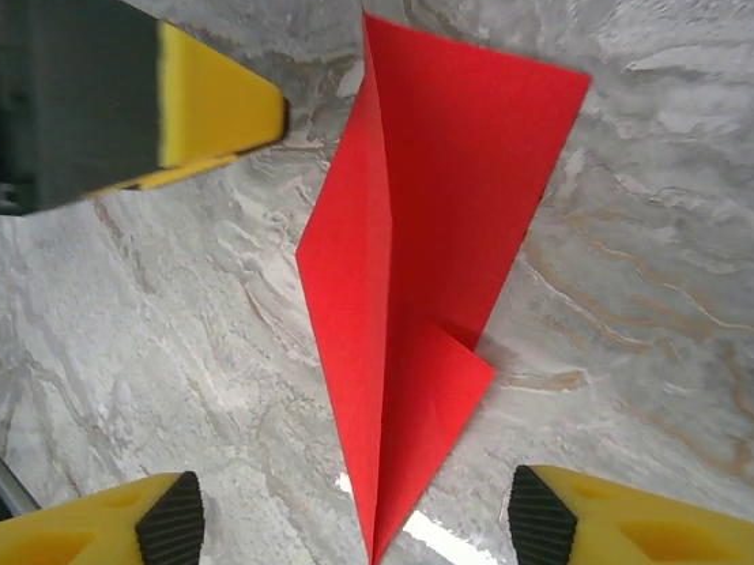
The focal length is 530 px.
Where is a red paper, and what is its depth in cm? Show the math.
Pixel: (455, 132)
Edges: (352, 486), (476, 47)
Span in the image = √((476 - 352)² + (486 - 47)²) = 456 px
Physical span ≈ 17.2 cm
Depth = focal length × physical span / span in the image = 530 × 17.2 / 456 = 20.0 cm
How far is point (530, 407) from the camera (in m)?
0.172
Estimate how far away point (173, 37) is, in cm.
13.2
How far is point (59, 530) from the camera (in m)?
0.071
